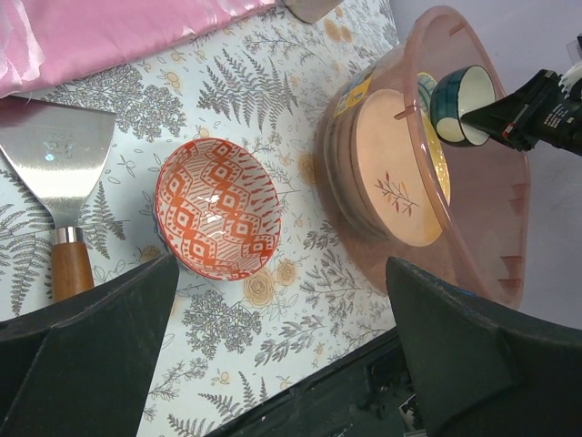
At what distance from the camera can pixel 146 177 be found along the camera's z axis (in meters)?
0.31

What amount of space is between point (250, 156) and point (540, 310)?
63.3 cm

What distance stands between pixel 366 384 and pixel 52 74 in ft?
1.49

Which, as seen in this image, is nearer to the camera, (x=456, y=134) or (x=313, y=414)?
(x=313, y=414)

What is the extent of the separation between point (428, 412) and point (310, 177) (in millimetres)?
367

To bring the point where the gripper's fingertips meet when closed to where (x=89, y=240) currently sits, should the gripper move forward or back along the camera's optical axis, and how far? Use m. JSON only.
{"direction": "forward", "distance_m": 0.116}

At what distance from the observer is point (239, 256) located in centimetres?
32.0

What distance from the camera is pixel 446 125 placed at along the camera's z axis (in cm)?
49.9

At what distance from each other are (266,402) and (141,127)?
28.2cm

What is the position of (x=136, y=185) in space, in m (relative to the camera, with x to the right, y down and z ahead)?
(-0.124, -0.031, 0.299)

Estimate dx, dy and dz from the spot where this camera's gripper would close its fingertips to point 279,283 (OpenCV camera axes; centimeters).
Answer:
(-0.3, 4.8, 23.5)

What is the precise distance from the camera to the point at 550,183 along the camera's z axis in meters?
0.61

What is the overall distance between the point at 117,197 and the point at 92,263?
56 millimetres

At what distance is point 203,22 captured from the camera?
14.06 inches

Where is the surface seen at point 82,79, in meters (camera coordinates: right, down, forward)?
(-0.163, -0.115, 0.285)

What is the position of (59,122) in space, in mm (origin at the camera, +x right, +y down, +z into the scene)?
(-168, -75, 265)

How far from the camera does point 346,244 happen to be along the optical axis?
0.47 m

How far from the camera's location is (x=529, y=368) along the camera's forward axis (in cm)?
6.3

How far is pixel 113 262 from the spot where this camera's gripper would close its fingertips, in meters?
0.18

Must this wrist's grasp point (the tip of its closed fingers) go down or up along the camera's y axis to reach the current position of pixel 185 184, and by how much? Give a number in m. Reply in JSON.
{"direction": "up", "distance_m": 0.051}

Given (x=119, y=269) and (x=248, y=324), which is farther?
(x=248, y=324)

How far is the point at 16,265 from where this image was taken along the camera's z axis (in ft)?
0.76

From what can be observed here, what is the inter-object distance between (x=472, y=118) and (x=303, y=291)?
357 mm

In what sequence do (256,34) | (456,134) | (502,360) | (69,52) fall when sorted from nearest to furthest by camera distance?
1. (502,360)
2. (69,52)
3. (256,34)
4. (456,134)

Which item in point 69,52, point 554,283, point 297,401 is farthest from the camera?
point 554,283

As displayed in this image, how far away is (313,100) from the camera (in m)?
0.49
